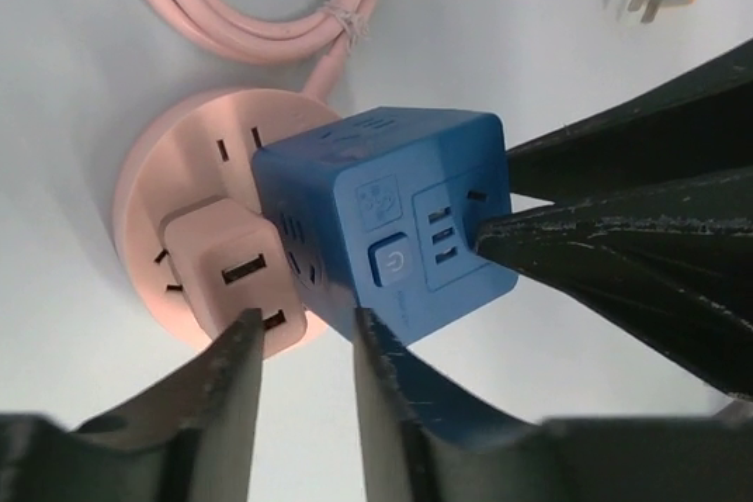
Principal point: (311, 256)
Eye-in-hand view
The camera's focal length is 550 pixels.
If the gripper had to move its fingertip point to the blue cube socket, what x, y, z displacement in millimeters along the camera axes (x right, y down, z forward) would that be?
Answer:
(19, -33, -5)
